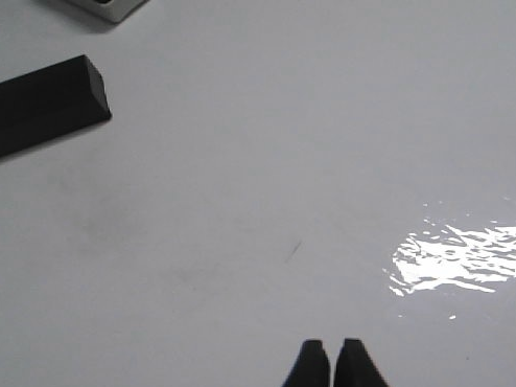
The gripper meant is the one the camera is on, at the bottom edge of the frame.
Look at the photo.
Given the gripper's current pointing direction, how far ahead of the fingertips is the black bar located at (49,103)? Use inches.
12.2
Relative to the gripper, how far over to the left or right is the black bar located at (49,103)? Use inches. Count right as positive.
-8.3
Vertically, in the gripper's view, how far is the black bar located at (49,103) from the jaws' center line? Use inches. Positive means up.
+0.9
